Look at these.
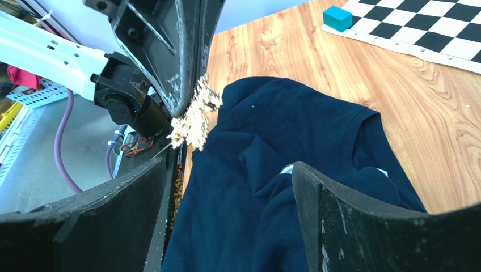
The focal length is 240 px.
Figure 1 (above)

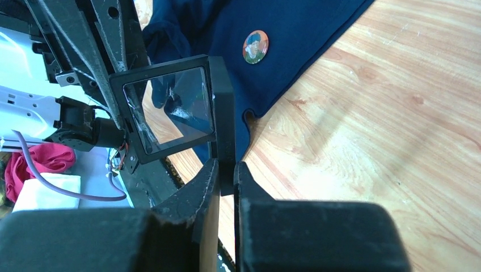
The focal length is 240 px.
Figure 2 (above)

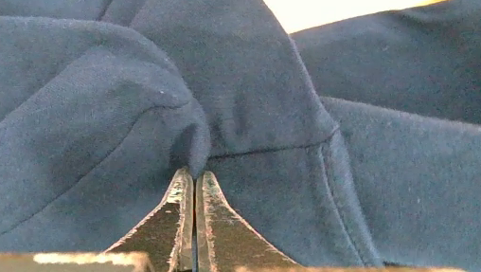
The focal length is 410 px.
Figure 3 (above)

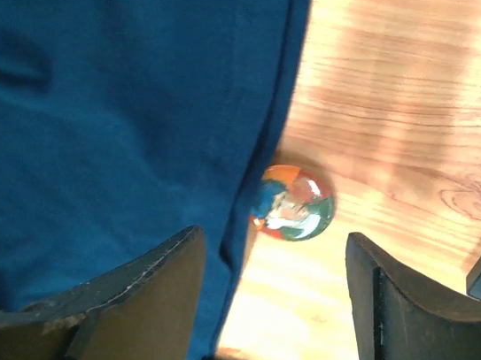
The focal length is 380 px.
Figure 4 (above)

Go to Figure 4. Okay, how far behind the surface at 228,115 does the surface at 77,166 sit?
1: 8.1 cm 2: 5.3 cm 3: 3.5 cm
2
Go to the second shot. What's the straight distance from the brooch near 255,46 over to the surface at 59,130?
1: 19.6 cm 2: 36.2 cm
2
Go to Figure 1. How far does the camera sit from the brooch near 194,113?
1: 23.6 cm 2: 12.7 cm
2
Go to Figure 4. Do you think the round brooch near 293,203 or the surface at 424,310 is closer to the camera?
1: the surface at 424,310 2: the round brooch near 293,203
1
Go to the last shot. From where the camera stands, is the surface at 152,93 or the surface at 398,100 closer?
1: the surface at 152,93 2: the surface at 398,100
2
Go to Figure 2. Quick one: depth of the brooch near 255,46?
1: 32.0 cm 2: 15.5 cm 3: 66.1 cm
1
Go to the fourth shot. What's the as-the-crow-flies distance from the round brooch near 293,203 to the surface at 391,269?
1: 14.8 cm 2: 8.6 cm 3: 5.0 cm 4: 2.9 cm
2
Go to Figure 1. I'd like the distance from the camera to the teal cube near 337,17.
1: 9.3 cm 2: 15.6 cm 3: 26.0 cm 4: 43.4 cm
4
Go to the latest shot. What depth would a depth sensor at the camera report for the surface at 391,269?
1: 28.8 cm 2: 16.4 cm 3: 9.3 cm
3
